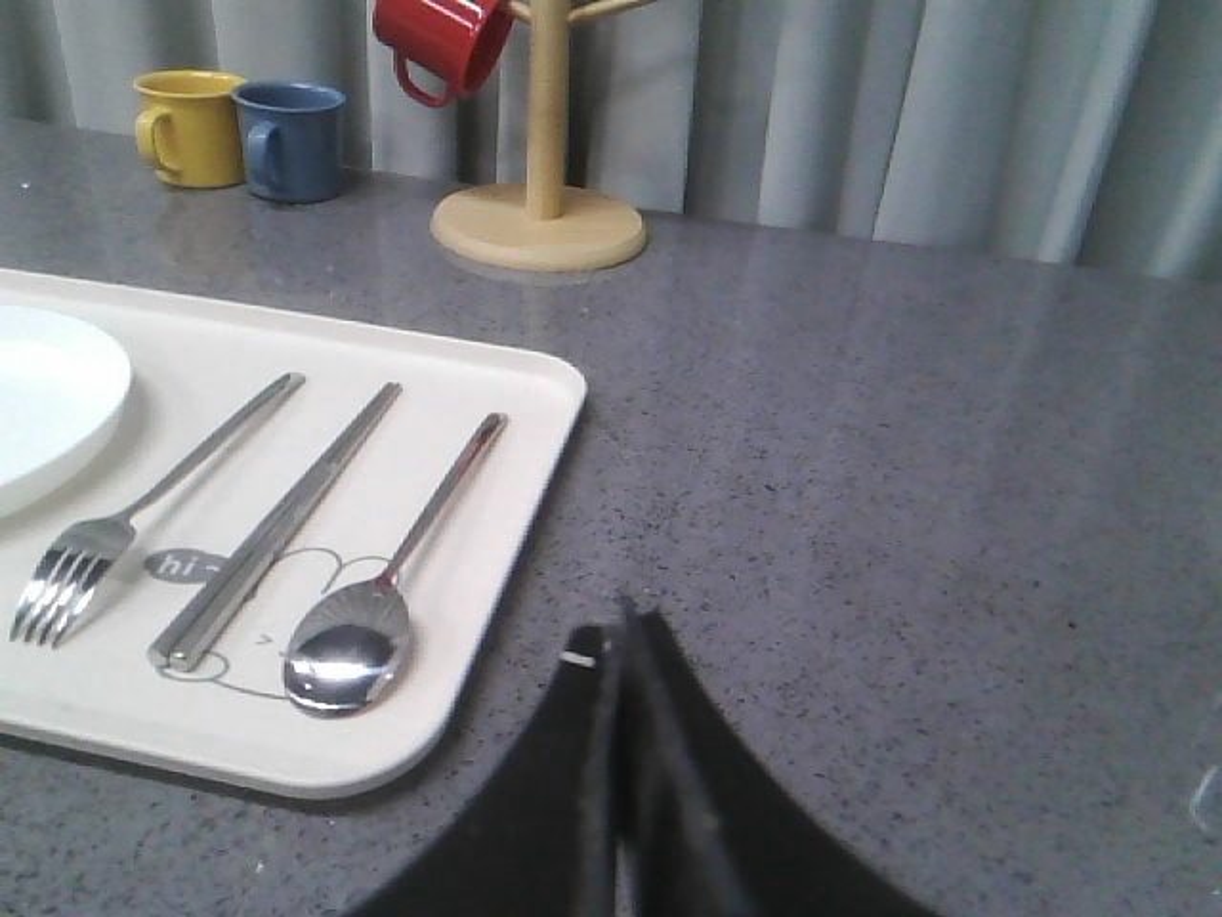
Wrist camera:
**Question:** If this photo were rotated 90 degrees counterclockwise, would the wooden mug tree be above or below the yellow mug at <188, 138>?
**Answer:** above

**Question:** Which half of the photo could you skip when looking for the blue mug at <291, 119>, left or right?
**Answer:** right

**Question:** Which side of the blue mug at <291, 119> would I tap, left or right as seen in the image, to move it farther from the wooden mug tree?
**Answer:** right

